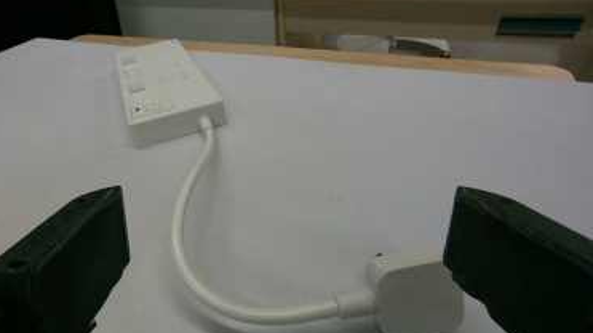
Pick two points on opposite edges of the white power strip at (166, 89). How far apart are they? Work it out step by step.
Actual span ≈ 8.3 cm
Endpoints: (123, 100), (207, 79)
Span in the image = sqrt((207 - 123)^2 + (100 - 79)^2) = 87 px
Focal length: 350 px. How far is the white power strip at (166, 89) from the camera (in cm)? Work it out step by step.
Depth = focal length * actual span / span in the image = 350 * 8.3 / 87 = 33.4 cm
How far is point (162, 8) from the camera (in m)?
1.658
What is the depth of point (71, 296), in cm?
6.7
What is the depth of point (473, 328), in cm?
15.9
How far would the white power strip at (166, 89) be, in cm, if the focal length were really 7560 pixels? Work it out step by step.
Depth = focal length * actual span / span in the image = 7560 * 8.3 / 87 = 721.2 cm
